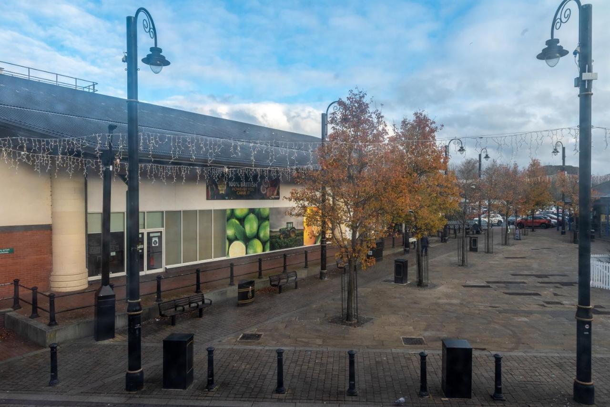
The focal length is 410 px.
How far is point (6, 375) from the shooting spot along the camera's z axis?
7934mm

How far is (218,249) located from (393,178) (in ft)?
37.3

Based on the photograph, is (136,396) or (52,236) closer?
(136,396)

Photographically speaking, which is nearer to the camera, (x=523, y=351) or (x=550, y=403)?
(x=550, y=403)

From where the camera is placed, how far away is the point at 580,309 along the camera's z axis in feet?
22.8

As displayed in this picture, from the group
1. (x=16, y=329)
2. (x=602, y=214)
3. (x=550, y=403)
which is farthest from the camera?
(x=602, y=214)

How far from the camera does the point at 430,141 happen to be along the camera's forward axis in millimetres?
16062

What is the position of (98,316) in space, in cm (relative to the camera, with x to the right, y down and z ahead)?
(-498, 273, 982)

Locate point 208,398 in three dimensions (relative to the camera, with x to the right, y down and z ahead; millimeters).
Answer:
(-1657, 3343, 6980)

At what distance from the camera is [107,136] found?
13.7 meters

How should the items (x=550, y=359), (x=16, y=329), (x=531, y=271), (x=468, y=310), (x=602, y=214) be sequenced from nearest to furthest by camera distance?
(x=550, y=359) < (x=16, y=329) < (x=468, y=310) < (x=531, y=271) < (x=602, y=214)

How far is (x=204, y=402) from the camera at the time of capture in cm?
682

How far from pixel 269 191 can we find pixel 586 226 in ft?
55.2

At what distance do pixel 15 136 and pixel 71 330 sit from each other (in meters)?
6.40

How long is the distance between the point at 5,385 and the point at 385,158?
9.72m

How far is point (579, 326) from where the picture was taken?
22.8 ft

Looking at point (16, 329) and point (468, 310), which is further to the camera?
point (468, 310)

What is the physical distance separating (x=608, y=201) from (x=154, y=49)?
37898 mm

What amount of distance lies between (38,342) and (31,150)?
246 inches

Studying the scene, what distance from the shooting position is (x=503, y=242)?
3136 cm

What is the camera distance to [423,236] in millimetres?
17250

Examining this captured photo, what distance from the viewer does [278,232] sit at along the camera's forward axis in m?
23.1

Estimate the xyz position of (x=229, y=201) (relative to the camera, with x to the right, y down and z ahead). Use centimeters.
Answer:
(-372, -11, 2016)
